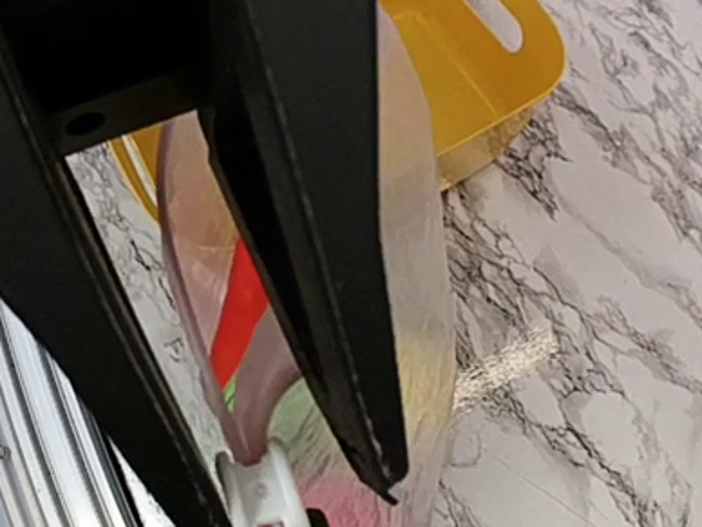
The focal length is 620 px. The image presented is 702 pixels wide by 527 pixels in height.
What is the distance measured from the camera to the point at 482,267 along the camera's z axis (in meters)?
0.47

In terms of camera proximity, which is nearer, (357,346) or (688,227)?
(357,346)

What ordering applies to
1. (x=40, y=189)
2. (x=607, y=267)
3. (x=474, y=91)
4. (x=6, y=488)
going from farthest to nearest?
(x=474, y=91)
(x=607, y=267)
(x=6, y=488)
(x=40, y=189)

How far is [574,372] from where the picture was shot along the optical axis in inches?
17.67

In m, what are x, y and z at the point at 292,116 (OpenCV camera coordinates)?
(-0.006, -0.016, 0.065)

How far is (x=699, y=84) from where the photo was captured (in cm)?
54.1

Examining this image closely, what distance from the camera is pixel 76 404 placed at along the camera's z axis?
16.71 inches

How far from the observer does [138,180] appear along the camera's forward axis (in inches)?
15.03

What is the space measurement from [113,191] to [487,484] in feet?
1.20

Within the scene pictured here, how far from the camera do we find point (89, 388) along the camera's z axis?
0.203ft

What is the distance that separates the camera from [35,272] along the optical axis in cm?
5.8

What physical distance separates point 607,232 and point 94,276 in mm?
488

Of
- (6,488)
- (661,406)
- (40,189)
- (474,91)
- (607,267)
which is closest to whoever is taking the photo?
(40,189)

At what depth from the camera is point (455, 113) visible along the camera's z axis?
0.51 metres

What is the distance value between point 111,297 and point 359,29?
0.04 m

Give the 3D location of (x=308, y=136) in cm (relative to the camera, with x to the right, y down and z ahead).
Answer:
(-0.4, -1.4, 6.6)

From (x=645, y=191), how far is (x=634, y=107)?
3.32 inches

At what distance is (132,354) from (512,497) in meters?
0.41

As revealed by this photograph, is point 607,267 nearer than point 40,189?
No

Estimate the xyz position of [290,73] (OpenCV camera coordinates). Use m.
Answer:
(-0.006, -0.020, 0.064)

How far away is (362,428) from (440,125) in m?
0.45

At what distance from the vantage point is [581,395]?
443 millimetres

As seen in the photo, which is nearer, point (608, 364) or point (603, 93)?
point (608, 364)
